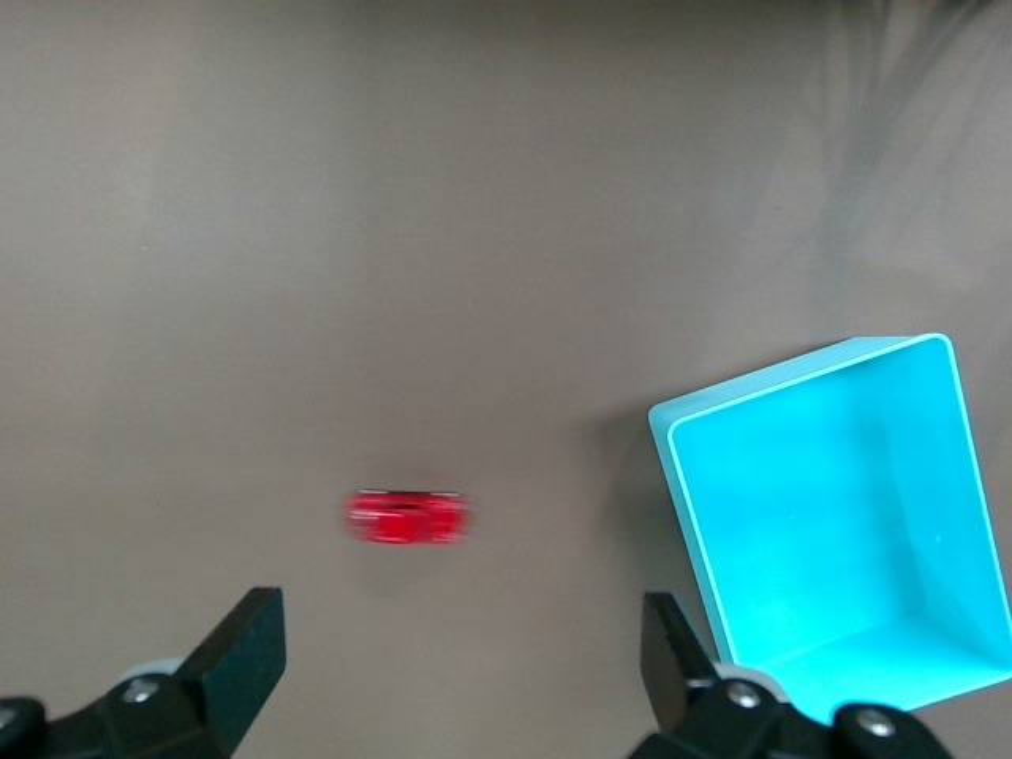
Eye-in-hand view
the tiny glossy red beetle toy end-to-end length: 11.7 cm
width across the tiny glossy red beetle toy: 5.0 cm
the tiny glossy red beetle toy distance to camera: 56.8 cm
